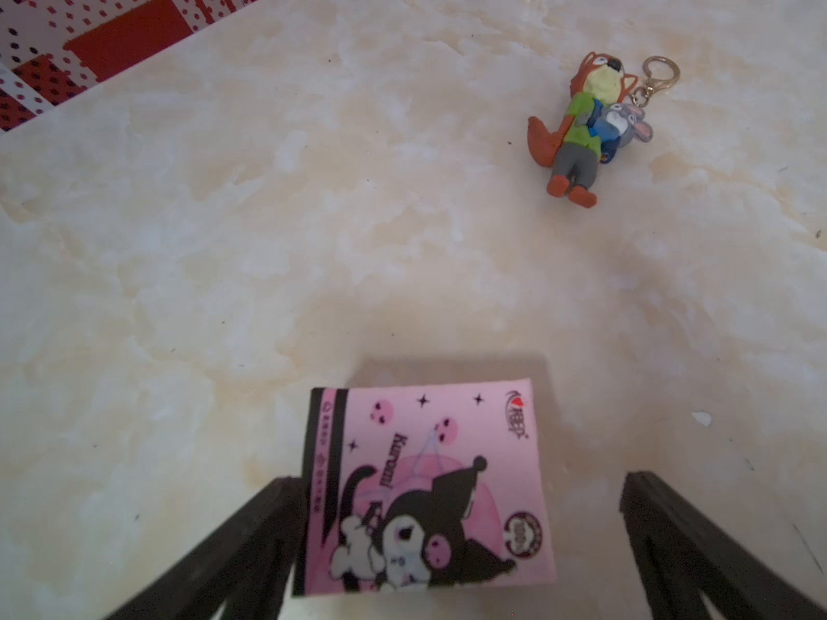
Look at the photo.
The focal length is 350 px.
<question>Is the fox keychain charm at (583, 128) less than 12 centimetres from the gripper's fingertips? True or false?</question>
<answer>false</answer>
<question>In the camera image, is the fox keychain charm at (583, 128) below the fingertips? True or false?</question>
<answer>False.</answer>
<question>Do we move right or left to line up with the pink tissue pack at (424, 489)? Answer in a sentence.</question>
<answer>The lateral correction needed for the pink tissue pack at (424, 489) is to the left.</answer>
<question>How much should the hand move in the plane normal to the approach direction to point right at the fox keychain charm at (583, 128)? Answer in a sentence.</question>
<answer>Aligning the claw with the fox keychain charm at (583, 128) in the gripper's frame takes 5.6 centimetres right and 8.4 centimetres up.</answer>
